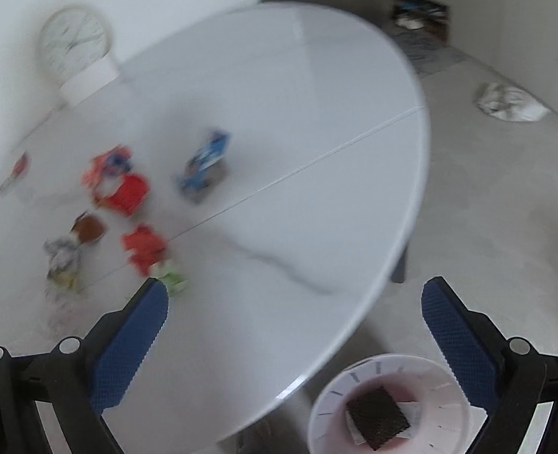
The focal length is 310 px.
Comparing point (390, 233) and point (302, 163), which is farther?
point (302, 163)

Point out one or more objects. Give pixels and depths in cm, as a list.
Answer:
- crumpled white bag [511, 102]: 115.7 cm

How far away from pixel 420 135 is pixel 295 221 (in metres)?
0.20

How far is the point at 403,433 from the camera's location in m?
0.50

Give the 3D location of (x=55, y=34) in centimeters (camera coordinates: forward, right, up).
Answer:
(61.9, -69.8, 55.5)

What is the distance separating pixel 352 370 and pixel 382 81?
0.46 m

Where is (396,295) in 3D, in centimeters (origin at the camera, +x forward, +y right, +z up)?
(98.2, 39.4, -23.7)

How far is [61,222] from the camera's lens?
0.47 metres

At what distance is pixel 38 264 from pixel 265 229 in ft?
1.41

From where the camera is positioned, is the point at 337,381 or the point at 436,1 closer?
the point at 337,381

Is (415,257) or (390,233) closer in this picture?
(390,233)

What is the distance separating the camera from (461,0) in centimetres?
123.3

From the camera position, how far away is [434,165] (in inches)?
47.22

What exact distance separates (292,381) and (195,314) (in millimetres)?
123

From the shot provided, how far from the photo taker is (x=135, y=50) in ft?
2.63

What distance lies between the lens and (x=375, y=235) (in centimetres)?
30.5

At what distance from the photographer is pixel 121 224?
416 mm

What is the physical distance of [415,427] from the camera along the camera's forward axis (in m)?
0.50
